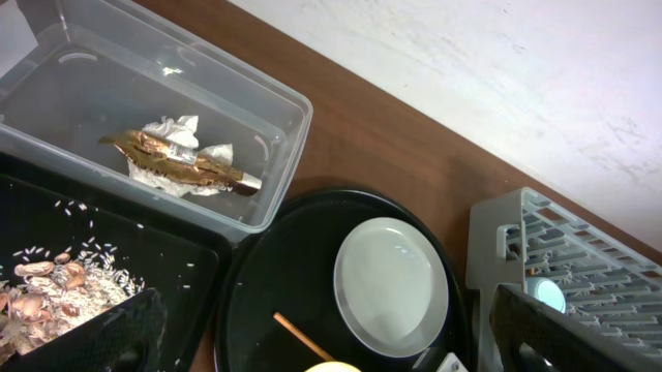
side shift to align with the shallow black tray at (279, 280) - Left 67 mm.
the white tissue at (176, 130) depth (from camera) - 382 mm.
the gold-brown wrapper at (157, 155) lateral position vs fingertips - Left 191 mm.
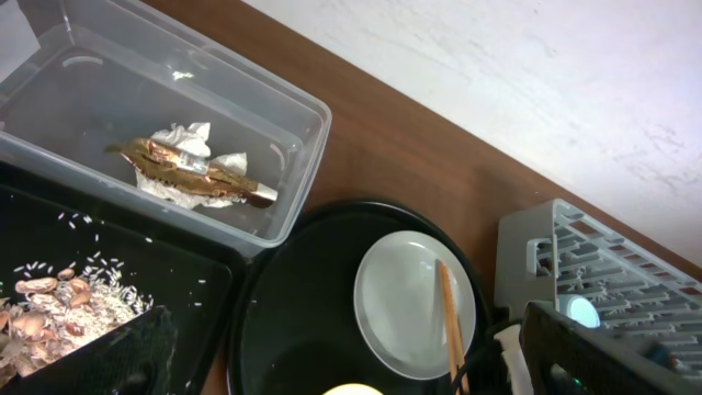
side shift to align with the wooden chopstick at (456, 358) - Right 133 mm.
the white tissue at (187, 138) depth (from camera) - 382 mm.
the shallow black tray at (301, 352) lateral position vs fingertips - Left 59 mm.
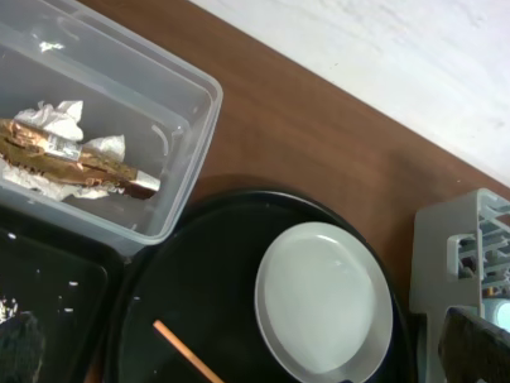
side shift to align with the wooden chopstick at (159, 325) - Left 86 mm.
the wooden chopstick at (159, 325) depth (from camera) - 406 mm.
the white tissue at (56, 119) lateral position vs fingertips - Left 179 mm.
